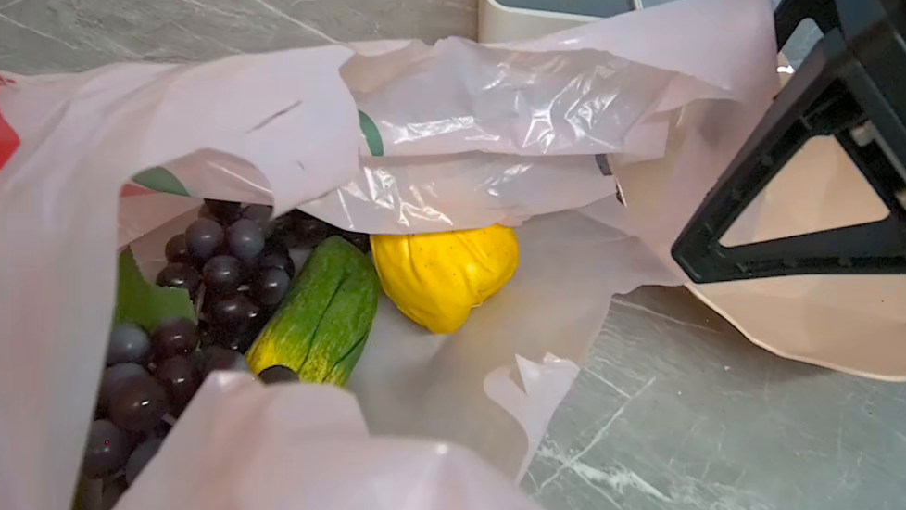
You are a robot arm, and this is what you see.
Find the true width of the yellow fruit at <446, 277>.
about 2.6 in
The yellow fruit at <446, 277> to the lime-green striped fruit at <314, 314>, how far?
about 2.5 in
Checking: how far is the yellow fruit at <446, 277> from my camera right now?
about 11.7 in
